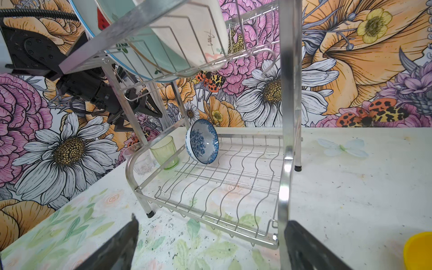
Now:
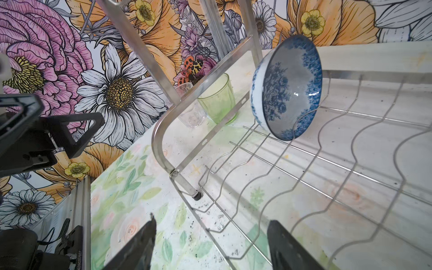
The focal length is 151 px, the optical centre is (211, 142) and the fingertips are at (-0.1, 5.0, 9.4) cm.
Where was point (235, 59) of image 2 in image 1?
[176, 127]
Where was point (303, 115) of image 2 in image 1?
[212, 154]
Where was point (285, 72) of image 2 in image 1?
[202, 134]
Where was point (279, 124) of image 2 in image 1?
[202, 159]
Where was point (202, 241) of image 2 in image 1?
[156, 238]
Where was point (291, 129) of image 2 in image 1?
[207, 160]
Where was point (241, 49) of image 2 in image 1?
[179, 123]
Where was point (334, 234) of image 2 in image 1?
[230, 204]
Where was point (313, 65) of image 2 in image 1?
[213, 131]
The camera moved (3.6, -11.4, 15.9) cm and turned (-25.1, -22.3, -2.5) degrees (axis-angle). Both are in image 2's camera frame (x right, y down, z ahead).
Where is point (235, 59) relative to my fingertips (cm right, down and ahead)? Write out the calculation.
In image 1: (176, 127)
Lens distortion: small
With the camera's turn undone = (176, 127) rotated by (25.1, 22.3, 2.5) degrees = (238, 52)
Parallax in y = 52 − 59 = -7 px, too small to triangulate
Depth ≈ 22.9 cm
Right of the camera ≈ 3.6 cm
Down from the camera ≈ -11.8 cm
Offset = (right, down, depth) − fingertips = (3.6, -11.8, 22.9) − (-0.1, 5.0, 9.4) = (3.7, -16.8, 13.5) cm
Between the fingers? no
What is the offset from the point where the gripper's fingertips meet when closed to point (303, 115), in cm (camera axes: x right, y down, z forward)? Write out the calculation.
In image 1: (212, 154)
Lens distortion: small, but non-square pixels can throw off triangulation
Depth ≈ 22.4 cm
Right of the camera ≈ 13.6 cm
Down from the camera ≈ -3.7 cm
Offset = (right, down, depth) − fingertips = (13.6, -3.7, 22.4) − (-0.1, 5.0, 9.4) = (13.7, -8.7, 13.0) cm
Between the fingers? no
